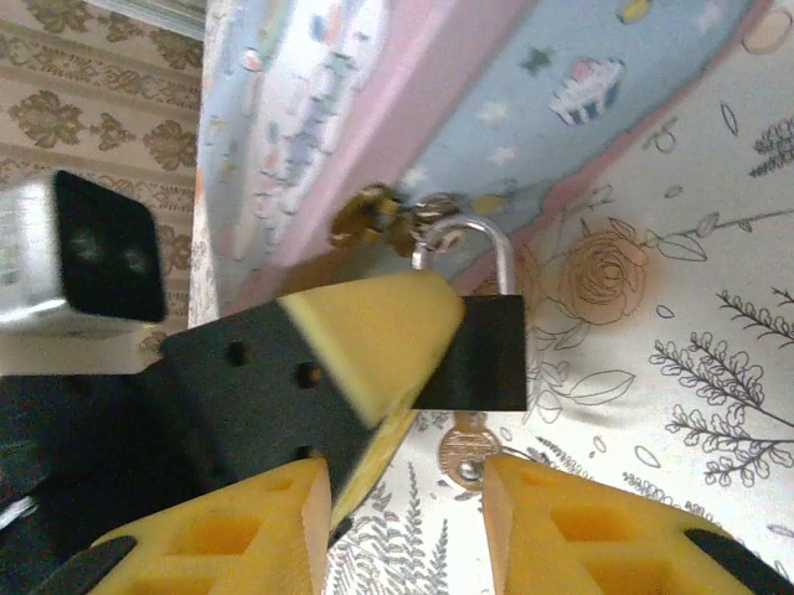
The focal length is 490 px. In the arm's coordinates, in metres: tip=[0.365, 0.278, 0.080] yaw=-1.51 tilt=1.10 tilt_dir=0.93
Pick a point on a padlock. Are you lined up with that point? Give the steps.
Padlock: at (490, 353)
Where the gripper would land, going straight down: (612, 450)
Offset right in the picture ≈ -0.005 m
Offset up in the picture ≈ 0.025 m
Picture right, in the arm's axes = (cos(yaw), sin(yaw)) = (cos(-1.51), sin(-1.51)) = (0.061, -0.998)
Picture up, in the arm's axes = (-sin(yaw), cos(yaw)) = (0.998, 0.061)
Move = offset right × picture right + offset up × picture up = -0.005 × (0.061, -0.998) + 0.025 × (0.998, 0.061) = (0.025, 0.007) m
Target = tip + move = (0.365, 0.278) + (0.025, 0.007) = (0.390, 0.285) m
Distance to move = √(0.025² + 0.007²) = 0.026 m
Lined up (within 0.02 m)? 0.026 ≥ 0.02, so no
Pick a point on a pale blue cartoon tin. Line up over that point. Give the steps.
Pale blue cartoon tin: at (372, 99)
Where the gripper would land, going straight down: (612, 450)
Offset right in the picture ≈ 0.005 m, ignoring height (the point only appears left of the landing spot because of the viewpoint)
Offset up in the picture ≈ 0.076 m
Picture right, in the arm's axes = (cos(yaw), sin(yaw)) = (cos(-1.51), sin(-1.51)) = (0.061, -0.998)
Picture up, in the arm's axes = (-sin(yaw), cos(yaw)) = (0.998, 0.061)
Move = offset right × picture right + offset up × picture up = 0.005 × (0.061, -0.998) + 0.076 × (0.998, 0.061) = (0.076, 0.000) m
Target = tip + move = (0.365, 0.278) + (0.076, 0.000) = (0.441, 0.278) m
Distance to move = √(0.076² + 0.000²) = 0.076 m
Lined up before the move (within 0.02 m)? 0.076 ≥ 0.02, so no
